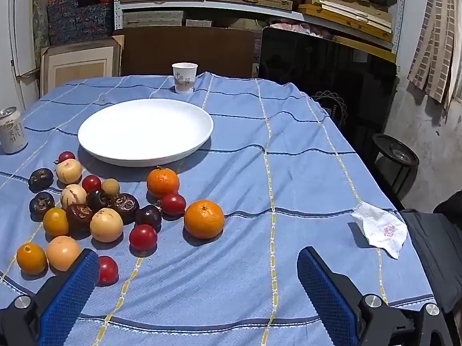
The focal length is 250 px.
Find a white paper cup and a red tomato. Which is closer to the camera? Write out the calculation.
White paper cup: pixel (183, 72), depth ≈ 63.3 cm
Red tomato: pixel (142, 235), depth ≈ 26.0 cm
Depths: 26.0 < 63.3
Answer: red tomato
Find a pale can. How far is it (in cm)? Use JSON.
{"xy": [9, 126], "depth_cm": 38.1}
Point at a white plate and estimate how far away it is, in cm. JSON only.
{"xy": [153, 131], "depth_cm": 47.7}
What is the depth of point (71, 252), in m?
0.23
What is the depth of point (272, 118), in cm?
54.3
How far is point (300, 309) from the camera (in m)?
0.21
